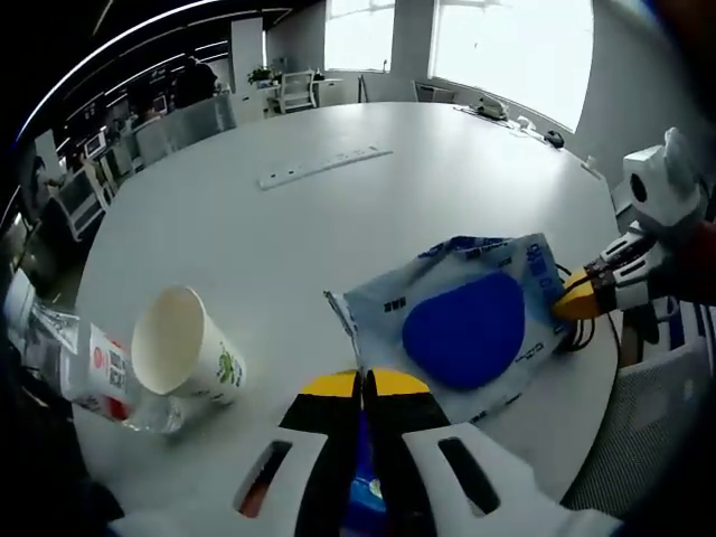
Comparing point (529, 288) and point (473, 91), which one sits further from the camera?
point (473, 91)

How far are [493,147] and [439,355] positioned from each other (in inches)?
29.87

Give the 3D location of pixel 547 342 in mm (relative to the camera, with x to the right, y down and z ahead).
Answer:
(163, 68, 157)

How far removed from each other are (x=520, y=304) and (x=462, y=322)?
0.06 meters

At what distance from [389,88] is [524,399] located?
164.9cm

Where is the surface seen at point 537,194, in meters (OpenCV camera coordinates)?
(0.396, -0.167, 0.419)

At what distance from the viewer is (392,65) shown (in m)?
2.27

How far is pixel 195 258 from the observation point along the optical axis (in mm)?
246

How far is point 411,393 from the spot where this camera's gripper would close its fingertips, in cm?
4.5

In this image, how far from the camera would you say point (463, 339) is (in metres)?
0.14

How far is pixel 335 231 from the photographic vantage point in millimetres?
286

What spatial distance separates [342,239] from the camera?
10.85 inches

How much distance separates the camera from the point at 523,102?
4.821 feet

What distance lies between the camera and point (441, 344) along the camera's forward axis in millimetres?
137

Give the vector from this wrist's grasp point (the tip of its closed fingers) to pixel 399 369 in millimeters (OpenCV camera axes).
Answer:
(23, 9, 3)

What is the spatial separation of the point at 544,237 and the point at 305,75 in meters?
3.34

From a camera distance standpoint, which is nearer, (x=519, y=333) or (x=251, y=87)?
(x=519, y=333)

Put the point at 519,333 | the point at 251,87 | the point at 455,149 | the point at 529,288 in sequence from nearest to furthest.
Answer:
the point at 519,333
the point at 529,288
the point at 455,149
the point at 251,87

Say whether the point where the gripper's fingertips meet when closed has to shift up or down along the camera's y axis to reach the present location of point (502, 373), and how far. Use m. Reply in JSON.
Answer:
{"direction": "down", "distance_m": 0.027}

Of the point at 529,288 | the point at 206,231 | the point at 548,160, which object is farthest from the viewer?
the point at 548,160

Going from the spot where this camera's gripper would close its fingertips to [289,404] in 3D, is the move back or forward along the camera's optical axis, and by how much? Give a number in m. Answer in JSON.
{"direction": "forward", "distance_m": 0.028}

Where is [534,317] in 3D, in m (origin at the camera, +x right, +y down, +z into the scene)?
(0.148, 0.044, 0.165)

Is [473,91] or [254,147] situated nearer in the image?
[254,147]

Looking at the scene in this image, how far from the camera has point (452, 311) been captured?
14.5cm

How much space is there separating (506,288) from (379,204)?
21.8cm

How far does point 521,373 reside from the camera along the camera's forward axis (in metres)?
0.14

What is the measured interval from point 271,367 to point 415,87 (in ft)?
5.91
